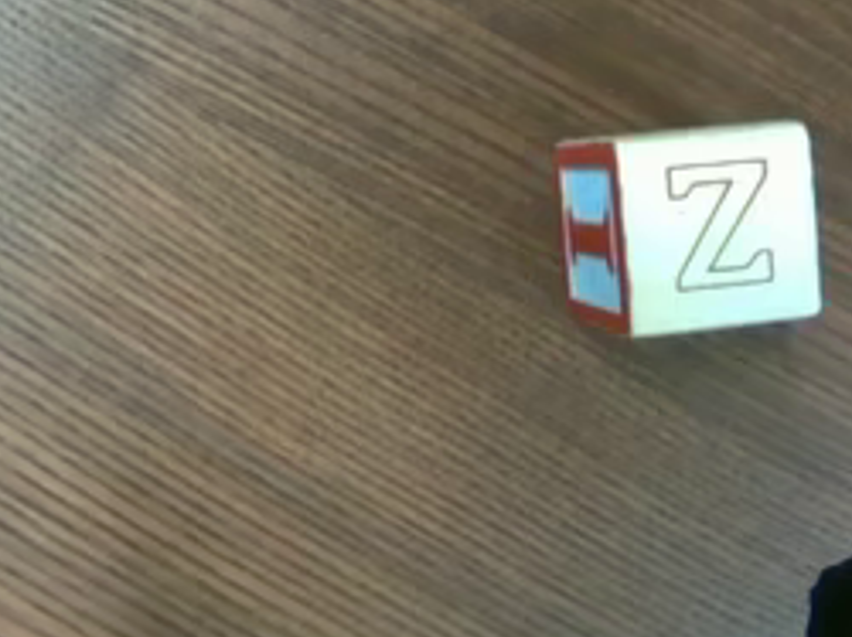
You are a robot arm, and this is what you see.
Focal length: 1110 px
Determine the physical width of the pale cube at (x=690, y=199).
38 millimetres

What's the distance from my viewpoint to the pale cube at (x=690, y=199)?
163 millimetres

